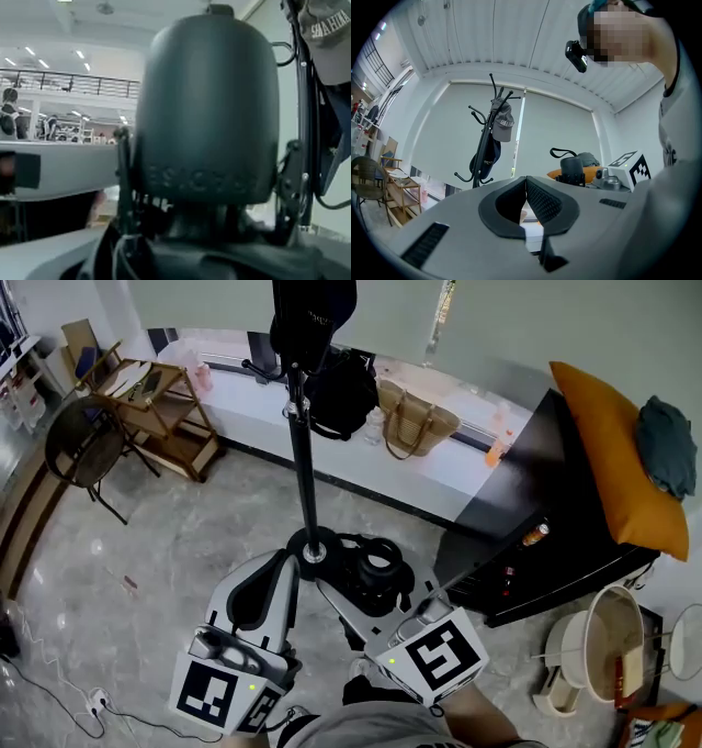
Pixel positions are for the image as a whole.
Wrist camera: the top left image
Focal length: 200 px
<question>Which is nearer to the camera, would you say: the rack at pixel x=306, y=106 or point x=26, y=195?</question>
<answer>That's point x=26, y=195.</answer>
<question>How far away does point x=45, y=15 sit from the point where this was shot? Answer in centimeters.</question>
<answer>248.5 centimeters or so.</answer>
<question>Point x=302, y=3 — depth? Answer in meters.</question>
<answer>Estimated at 0.313 meters.</answer>
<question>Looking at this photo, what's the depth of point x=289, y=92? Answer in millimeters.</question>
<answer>1268 millimeters from the camera.</answer>
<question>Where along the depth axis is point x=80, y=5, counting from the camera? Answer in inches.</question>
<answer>Roughly 91.9 inches from the viewpoint.</answer>
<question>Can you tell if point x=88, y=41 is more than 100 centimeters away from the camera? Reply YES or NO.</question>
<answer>YES</answer>
